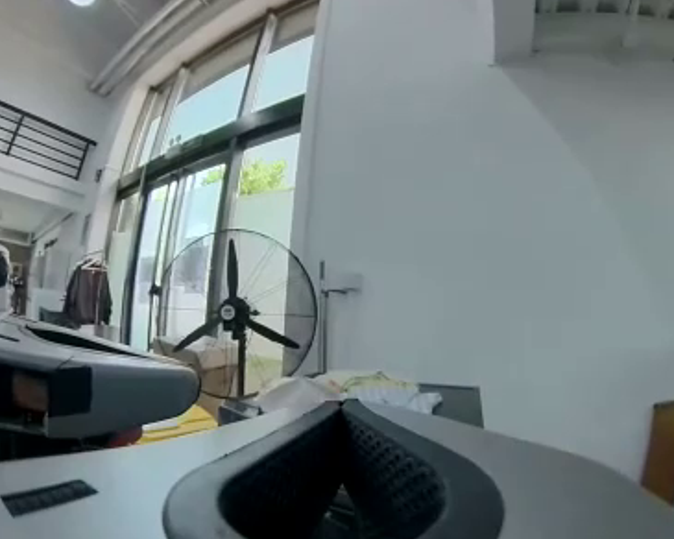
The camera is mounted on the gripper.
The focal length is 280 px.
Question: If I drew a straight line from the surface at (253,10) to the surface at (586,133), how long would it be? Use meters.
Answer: 3.43

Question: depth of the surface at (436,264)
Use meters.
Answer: 1.13

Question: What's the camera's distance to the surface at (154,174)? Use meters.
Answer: 2.67

